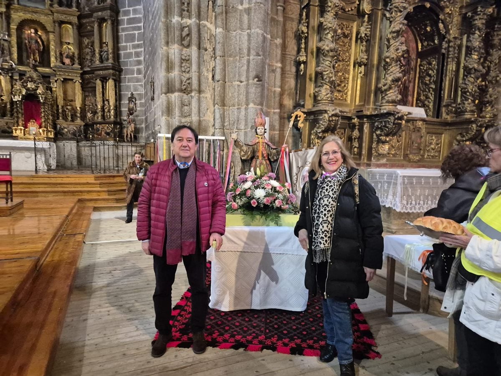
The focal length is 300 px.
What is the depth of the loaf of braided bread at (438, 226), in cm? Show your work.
Endpoints: (412, 222), (464, 232)
Physical span ≈ 27.2 cm
Span in pixels = √((464 - 412)² + (232 - 222)²) = 53 px
Depth = focal length × physical span / span in pixels = 300 × 27.2 / 53 = 154.0 cm
